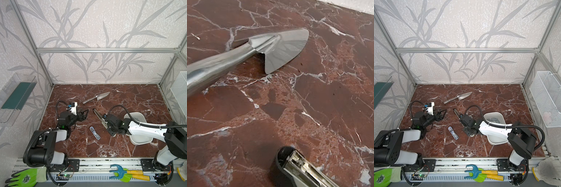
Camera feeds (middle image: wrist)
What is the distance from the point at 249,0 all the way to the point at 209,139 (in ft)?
0.842

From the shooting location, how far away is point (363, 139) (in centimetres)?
32.2

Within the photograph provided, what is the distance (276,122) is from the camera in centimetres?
28.3

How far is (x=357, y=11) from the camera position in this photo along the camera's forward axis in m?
0.672

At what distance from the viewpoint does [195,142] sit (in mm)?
234

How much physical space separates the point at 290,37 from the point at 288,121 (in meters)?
0.140

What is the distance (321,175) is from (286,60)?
0.556 feet

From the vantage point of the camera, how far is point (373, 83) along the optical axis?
1.381ft

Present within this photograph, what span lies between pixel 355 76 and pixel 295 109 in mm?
160

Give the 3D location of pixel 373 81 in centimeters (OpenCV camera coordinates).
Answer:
(17.2, -2.1, 42.8)

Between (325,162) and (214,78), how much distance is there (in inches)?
5.74

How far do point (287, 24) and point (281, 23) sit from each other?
0.015 metres

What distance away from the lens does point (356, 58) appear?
0.453 m

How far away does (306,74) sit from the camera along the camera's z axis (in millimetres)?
357

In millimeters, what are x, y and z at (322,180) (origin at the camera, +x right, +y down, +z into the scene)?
(39, 74, 226)

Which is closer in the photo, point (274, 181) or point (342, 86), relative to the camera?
point (274, 181)

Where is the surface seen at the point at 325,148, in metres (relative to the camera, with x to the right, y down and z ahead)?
(0.055, 0.060, 0.287)

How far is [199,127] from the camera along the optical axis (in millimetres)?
244

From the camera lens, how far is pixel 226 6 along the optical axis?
0.380 meters
